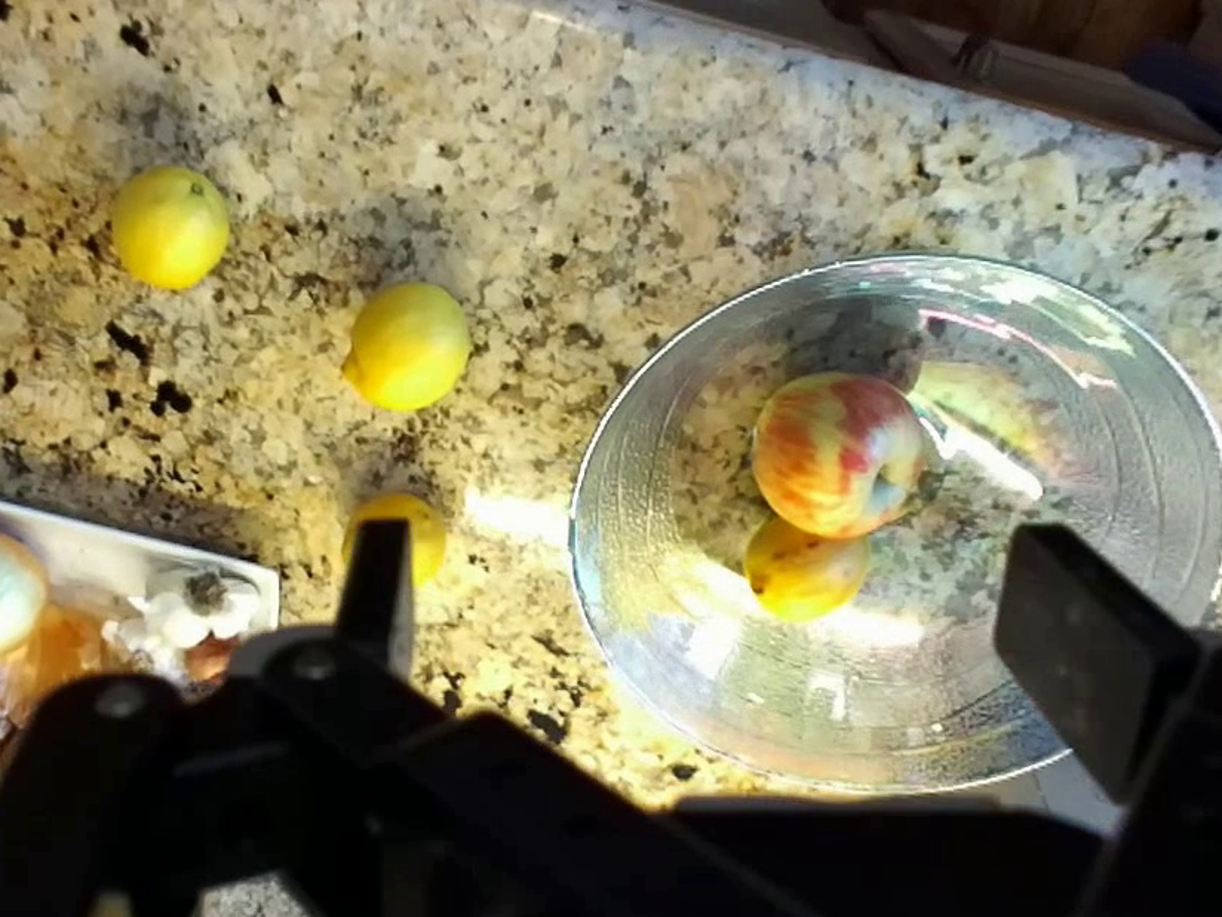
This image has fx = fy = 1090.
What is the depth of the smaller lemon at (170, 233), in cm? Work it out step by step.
Actual size ≈ 6.1 cm
Edge pixels: (170, 166), (170, 288)
Size in the image = 288 − 166 = 122 px
Depth = focal length × actual size / size in the image = 1090 × 6.1 / 122 = 54.5 cm
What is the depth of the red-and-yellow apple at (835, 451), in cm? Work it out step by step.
Actual size ≈ 8.0 cm
Edge pixels: (795, 526), (875, 379)
Size in the image = √((875 − 795)² + (526 − 379)²) = 167 px
Depth = focal length × actual size / size in the image = 1090 × 8.0 / 167 = 52.2 cm
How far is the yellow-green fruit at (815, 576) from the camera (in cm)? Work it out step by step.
Actual size ≈ 6.0 cm
Edge pixels: (744, 560), (858, 587)
Size in the image = √((858 − 744)² + (587 − 560)²) = 117 px
Depth = focal length × actual size / size in the image = 1090 × 6.0 / 117 = 55.9 cm
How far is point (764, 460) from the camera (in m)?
0.536
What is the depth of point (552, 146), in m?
0.548
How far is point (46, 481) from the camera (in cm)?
70.1
